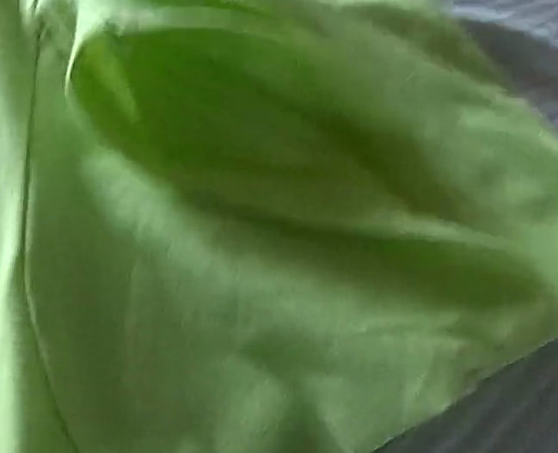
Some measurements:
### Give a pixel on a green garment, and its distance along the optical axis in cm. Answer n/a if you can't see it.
(138, 213), 11.0 centimeters

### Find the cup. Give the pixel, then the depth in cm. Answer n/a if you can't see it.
n/a

